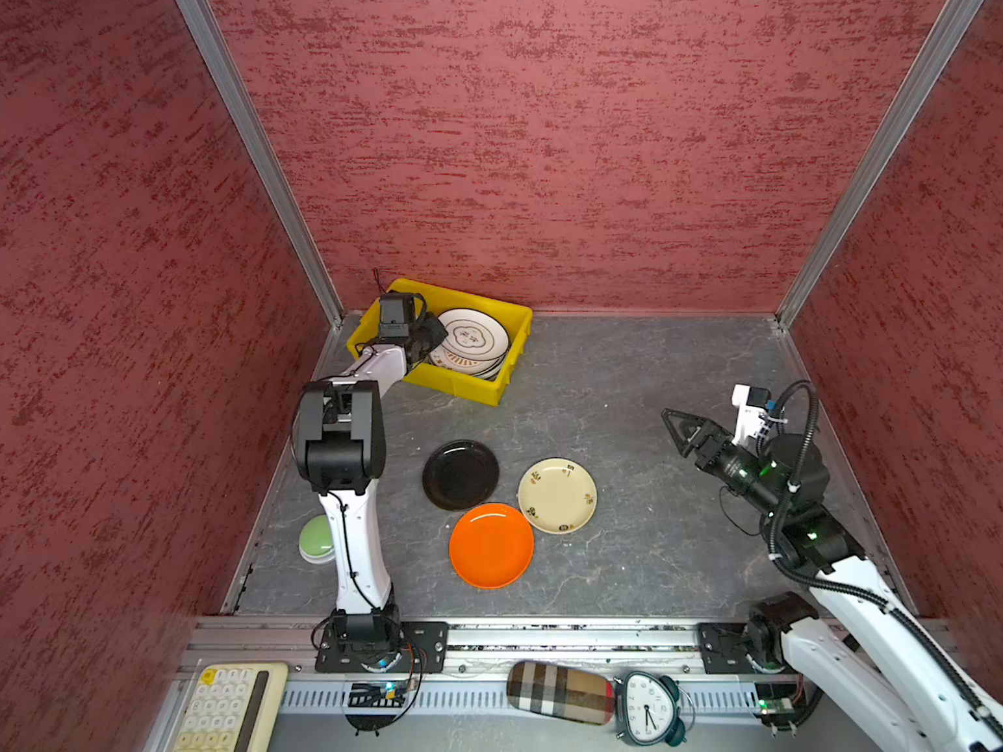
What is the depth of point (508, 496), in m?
0.928
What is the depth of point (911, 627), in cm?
47.8
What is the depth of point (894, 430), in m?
0.907
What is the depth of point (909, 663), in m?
0.459
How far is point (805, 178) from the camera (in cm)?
99.7
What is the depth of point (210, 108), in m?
0.811
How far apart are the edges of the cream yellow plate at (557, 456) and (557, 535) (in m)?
0.151
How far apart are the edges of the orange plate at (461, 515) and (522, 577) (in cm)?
15.5
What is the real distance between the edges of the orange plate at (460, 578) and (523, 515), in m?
0.151
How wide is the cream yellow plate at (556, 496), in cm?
15.9
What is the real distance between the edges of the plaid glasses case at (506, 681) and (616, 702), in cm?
16.3
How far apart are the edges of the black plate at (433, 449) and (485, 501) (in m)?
0.153
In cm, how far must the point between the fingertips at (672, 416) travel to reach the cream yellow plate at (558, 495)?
29.5
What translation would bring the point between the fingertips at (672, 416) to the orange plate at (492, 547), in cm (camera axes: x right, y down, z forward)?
-29.9, 24.5, 9.0
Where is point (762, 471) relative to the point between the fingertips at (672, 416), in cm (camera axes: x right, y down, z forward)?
7.3, 5.1, -15.2
